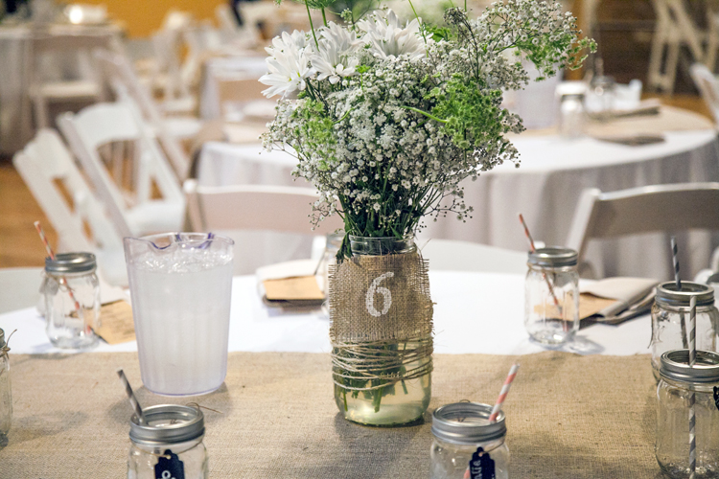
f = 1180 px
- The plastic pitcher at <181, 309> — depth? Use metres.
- 1.361 metres
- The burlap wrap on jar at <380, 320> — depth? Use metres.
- 1.290 metres
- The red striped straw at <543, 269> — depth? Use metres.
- 1.562 metres
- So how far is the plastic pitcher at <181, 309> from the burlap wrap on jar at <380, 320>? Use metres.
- 0.239 metres
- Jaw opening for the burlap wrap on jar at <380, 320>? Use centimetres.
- 11.2 centimetres
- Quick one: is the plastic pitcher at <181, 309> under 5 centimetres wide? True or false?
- False
